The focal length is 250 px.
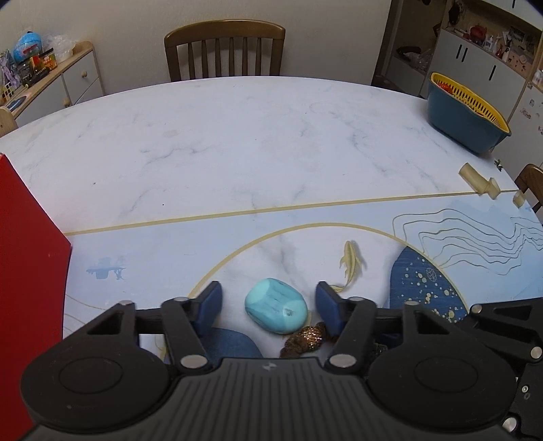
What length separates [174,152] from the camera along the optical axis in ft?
0.83

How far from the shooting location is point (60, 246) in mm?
155

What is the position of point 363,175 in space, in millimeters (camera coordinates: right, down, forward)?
(99, -52, 249)

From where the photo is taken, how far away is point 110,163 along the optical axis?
0.24 meters

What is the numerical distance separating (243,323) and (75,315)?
130 millimetres

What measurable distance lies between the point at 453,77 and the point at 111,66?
7.951 ft

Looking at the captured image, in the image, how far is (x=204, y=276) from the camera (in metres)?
0.17

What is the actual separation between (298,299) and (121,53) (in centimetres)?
112.6

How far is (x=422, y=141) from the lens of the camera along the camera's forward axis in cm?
31.1

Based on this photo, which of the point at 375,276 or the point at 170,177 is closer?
the point at 375,276

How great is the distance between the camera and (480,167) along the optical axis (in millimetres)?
299

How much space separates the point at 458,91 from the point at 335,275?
0.49 metres

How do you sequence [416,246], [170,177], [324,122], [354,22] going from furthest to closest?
1. [354,22]
2. [324,122]
3. [170,177]
4. [416,246]

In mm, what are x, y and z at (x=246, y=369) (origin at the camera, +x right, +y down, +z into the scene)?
(-6, 36, 56)

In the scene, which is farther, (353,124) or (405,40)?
(405,40)

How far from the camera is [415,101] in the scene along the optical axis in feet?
1.34

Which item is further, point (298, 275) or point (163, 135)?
point (163, 135)

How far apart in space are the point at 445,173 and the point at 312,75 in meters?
0.97

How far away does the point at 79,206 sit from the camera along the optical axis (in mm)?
203

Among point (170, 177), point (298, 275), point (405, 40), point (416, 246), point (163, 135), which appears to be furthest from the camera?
point (405, 40)

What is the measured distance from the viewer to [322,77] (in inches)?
40.35

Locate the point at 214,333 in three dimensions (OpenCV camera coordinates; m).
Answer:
(-0.034, 0.069, 0.150)

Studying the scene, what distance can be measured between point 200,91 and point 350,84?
271 millimetres
